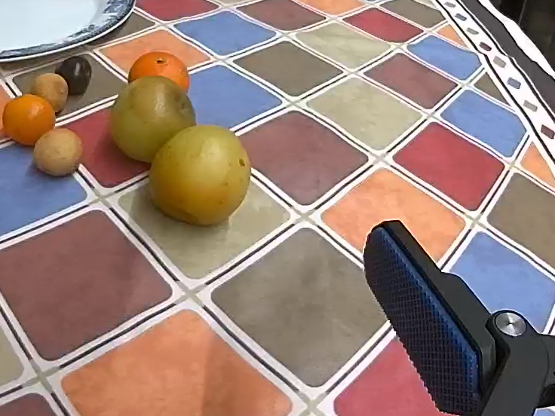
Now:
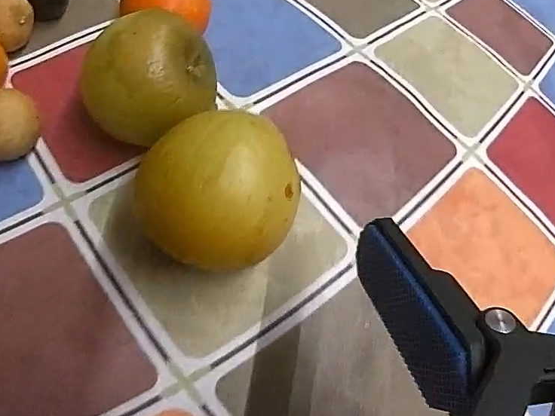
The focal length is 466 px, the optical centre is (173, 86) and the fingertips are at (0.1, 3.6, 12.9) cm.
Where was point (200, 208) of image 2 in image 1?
[190, 170]
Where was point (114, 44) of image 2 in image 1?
[132, 94]
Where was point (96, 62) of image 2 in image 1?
[120, 108]
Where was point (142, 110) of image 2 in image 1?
[151, 133]
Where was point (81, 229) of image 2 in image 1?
[114, 212]
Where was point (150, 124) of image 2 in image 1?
[156, 142]
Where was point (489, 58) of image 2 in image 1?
[398, 101]
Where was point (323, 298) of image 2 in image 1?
[276, 243]
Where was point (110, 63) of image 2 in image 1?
[130, 106]
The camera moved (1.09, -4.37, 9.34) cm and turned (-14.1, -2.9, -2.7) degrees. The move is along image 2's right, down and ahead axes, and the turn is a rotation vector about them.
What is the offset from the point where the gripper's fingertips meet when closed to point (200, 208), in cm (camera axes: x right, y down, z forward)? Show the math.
Same point in image 1: (190, 170)
Lens distortion: small
Corrected for the turn = (190, 170) rotated by (14.1, 2.9, 2.7) degrees = (212, 56)
Shift in y = 56 - 208 = -152 px
Pixels from centre = 56 - 86 = -30 px
Depth = (focal length * move down - pixels from centre * move ahead) / shift = (466 * (-4.37) - (-30) * 9.34) / (-152) = (-2036.42 - (-280.2)) / (-152) = -1756.22 / (-152) = 11.6 cm
Right of the camera = (x - centre x) * depth / focal length = (200 - 173) * 11.6 / 466 = 0.7 cm
Down from the camera = (y - centre y) * depth / focal length = (208 - 86) * 11.6 / 466 = 3.0 cm
Offset = (right, down, depth) - fingertips = (0.7, 3.0, 11.6) - (0.1, 3.6, 12.9) = (0.6, -0.6, -1.3) cm
Is that point where the fingertips would close? yes
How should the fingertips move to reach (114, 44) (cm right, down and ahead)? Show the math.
Same point in image 1: (132, 94)
Lens distortion: small
Corrected for the turn = (132, 94) rotated by (14.1, 2.9, 2.7) degrees = (157, -24)
Shift in y = -24 - 44 = -68 px
Pixels from centre = -24 - 86 = -110 px
Depth = (focal length * move down - pixels from centre * move ahead) / shift = (466 * (-4.37) - (-110) * 9.34) / (-68) = (-2036.42 - (-1027.4)) / (-68) = -1009.02 / (-68) = 14.8 cm
Right of the camera = (x - centre x) * depth / focal length = (114 - 173) * 14.8 / 466 = -1.9 cm
Down from the camera = (y - centre y) * depth / focal length = (44 - 86) * 14.8 / 466 = -1.3 cm
Offset = (right, down, depth) - fingertips = (-1.9, -1.3, 14.8) - (0.1, 3.6, 12.9) = (-2.0, -4.9, 1.9) cm
Is that point where the fingertips would close? no
